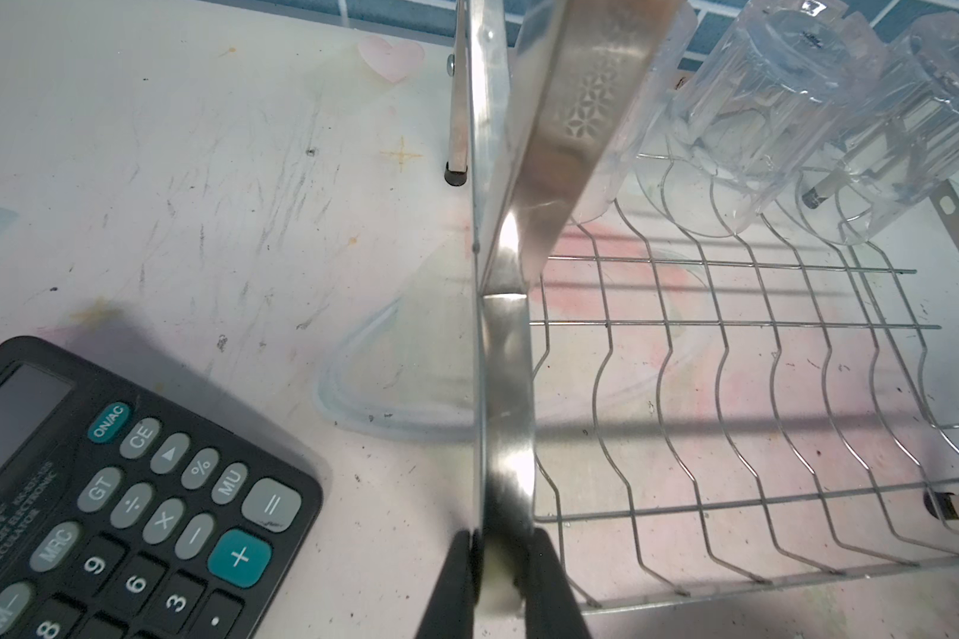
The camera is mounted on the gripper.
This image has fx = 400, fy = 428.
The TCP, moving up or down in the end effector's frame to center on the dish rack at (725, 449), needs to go 0.093 m down.
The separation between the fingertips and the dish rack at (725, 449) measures 0.210 m.
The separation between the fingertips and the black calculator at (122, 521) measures 0.175 m.
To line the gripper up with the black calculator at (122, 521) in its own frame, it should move 0.156 m left and 0.059 m down.
